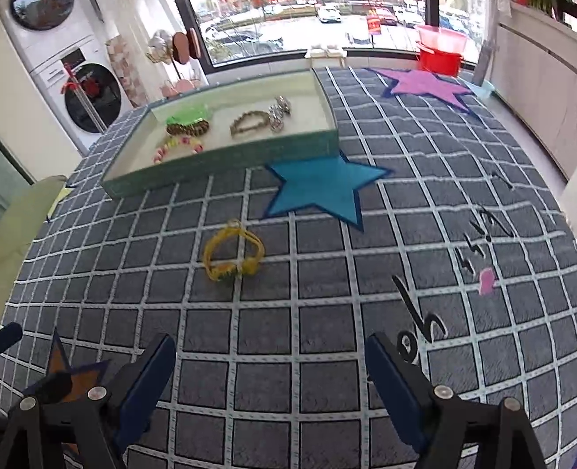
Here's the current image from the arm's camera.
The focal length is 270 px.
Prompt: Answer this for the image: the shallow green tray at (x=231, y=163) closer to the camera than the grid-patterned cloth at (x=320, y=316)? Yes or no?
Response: No.

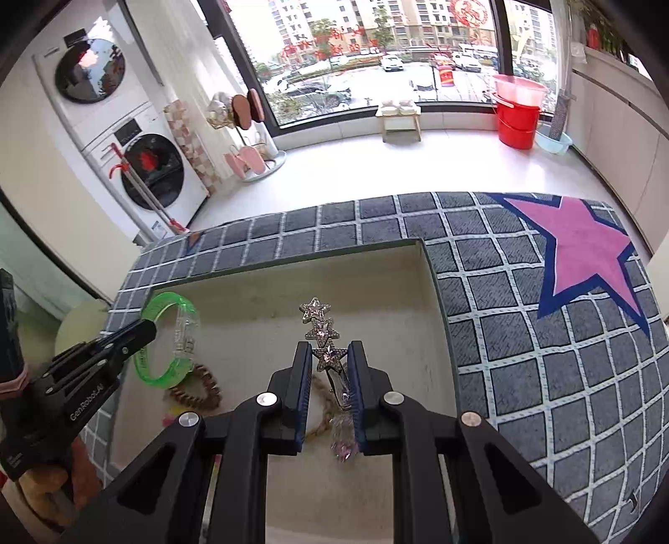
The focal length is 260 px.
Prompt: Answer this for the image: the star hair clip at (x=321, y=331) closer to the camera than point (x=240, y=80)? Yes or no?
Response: Yes.

